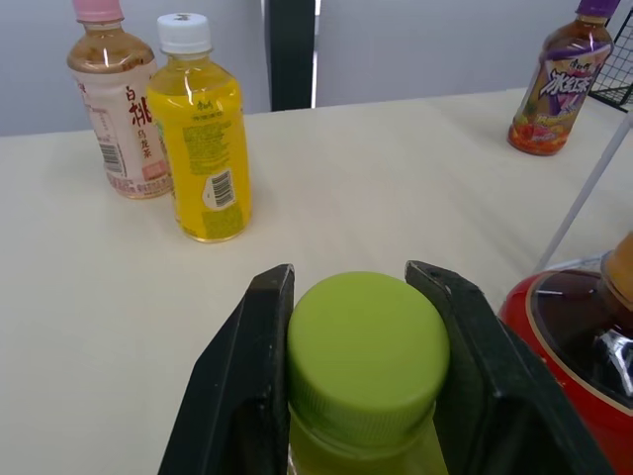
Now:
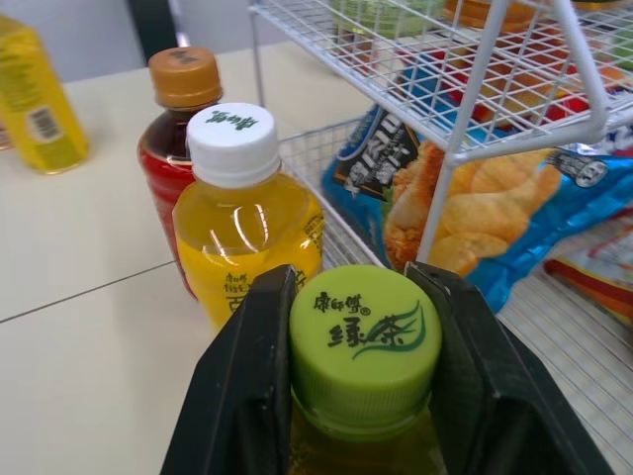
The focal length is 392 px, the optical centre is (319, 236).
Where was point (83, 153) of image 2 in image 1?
[247, 222]
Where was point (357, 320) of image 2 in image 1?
moved
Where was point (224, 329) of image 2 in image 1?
on the gripper
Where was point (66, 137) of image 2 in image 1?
[237, 203]
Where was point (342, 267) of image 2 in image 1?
moved
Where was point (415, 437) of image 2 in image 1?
on the gripper
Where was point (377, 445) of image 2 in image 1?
on the gripper
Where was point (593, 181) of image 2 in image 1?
out of view
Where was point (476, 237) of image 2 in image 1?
out of view
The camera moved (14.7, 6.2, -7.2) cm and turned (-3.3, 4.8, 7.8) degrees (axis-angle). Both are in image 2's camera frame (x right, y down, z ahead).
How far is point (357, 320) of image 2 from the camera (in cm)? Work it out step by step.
Match in image 1: it moved, so can't triangulate
Depth ≈ 7.4 cm
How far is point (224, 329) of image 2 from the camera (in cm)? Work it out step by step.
Match in image 1: it moves with the camera, so can't triangulate
Depth ≈ 6.9 cm
